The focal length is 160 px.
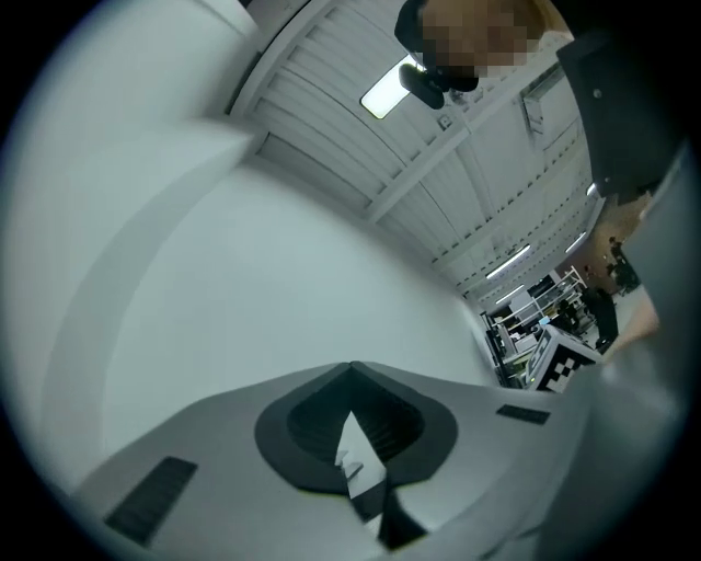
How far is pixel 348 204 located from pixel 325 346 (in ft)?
6.19

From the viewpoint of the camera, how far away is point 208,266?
47.1 centimetres

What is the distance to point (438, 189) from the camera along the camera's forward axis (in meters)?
2.03

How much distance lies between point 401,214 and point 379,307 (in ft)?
5.74

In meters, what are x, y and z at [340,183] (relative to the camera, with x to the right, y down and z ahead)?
(-0.131, -1.130, 1.806)

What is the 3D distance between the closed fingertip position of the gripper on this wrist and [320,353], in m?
0.56

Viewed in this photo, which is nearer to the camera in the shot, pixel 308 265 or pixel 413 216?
pixel 308 265

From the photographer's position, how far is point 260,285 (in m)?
0.59

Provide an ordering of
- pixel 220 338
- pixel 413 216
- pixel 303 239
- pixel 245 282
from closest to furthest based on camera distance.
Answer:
pixel 220 338
pixel 245 282
pixel 303 239
pixel 413 216

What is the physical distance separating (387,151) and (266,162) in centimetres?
130.6

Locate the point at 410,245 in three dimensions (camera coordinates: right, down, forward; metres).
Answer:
(1.068, -0.584, 2.858)

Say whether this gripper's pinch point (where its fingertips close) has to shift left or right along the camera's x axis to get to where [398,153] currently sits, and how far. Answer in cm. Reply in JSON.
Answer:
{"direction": "right", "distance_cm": 54.1}

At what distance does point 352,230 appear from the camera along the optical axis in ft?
5.24

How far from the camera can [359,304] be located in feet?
3.17

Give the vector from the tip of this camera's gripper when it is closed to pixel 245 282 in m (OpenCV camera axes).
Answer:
(-0.399, -0.039, 0.444)

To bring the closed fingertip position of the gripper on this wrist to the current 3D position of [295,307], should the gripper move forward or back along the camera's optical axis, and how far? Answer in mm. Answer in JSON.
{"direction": "forward", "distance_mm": 543}

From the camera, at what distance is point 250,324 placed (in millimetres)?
482

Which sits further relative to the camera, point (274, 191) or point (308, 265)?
point (274, 191)

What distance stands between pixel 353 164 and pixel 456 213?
74.97 inches

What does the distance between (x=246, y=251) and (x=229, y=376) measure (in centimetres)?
48.9

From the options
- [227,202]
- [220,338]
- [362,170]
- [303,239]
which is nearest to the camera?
[220,338]

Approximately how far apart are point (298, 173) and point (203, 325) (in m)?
1.81

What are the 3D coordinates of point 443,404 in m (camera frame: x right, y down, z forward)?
(0.037, 0.051, 0.051)

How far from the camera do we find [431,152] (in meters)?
1.53

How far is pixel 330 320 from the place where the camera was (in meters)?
0.74

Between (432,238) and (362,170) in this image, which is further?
(432,238)

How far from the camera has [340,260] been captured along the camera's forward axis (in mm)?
1119
